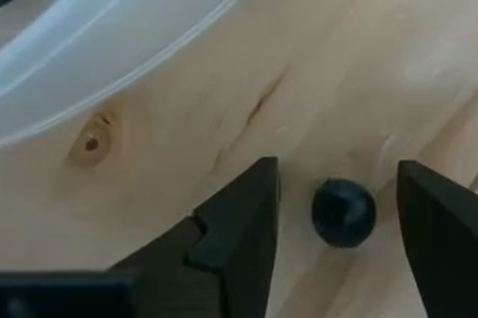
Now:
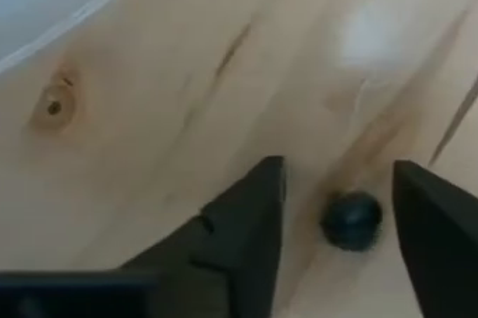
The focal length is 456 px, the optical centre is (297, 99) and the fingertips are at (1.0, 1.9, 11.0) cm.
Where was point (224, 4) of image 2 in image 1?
[259, 56]
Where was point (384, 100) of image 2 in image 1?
[409, 154]
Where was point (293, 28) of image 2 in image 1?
[322, 83]
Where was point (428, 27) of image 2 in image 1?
[452, 89]
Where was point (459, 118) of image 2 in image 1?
out of view
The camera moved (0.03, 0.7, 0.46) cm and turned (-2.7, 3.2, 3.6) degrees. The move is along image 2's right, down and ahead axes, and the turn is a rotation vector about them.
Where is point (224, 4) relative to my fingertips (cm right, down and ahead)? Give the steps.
Match in image 1: (259, 56)
Lens distortion: small
Without the rotation = (259, 56) rotated by (2.7, -3.2, -3.6) degrees = (230, 37)
Disparity in y = 37 - 4 = 33 px
Pixels from centre = 37 - 99 = -62 px
Depth = (focal length × move down - pixels from centre × move ahead) / disparity = (456 × 0.7 - (-62) × 0.46) / 33 = (319.2 - (-28.52)) / 33 = 347.72 / 33 = 10.5 cm
Right of the camera = (x - centre x) × depth / focal length = (224 - 297) × 10.5 / 456 = -1.7 cm
Down from the camera = (y - centre y) × depth / focal length = (4 - 99) × 10.5 / 456 = -2.2 cm
Offset = (right, down, depth) - fingertips = (-1.7, -2.2, 10.5) - (1.0, 1.9, 11.0) = (-2.7, -4.1, -0.5) cm
Would the fingertips close on that exact spot? no
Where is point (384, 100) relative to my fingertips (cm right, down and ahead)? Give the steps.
Match in image 1: (409, 154)
Lens distortion: small
Without the rotation = (409, 154) rotated by (2.7, -3.2, -3.6) degrees = (384, 126)
Disparity in y = 126 - 100 = 26 px
Pixels from centre = 126 - 99 = 27 px
Depth = (focal length × move down - pixels from centre × move ahead) / disparity = (456 × 0.7 - 27 × 0.46) / 26 = (319.2 - 12.42) / 26 = 306.78 / 26 = 11.8 cm
Right of the camera = (x - centre x) × depth / focal length = (384 - 297) × 11.8 / 456 = 2.3 cm
Down from the camera = (y - centre y) × depth / focal length = (100 - 99) × 11.8 / 456 = 0.0 cm
Offset = (right, down, depth) - fingertips = (2.3, 0.0, 11.8) - (1.0, 1.9, 11.0) = (1.3, -1.9, 0.8) cm
Would the fingertips close on that exact spot? maybe
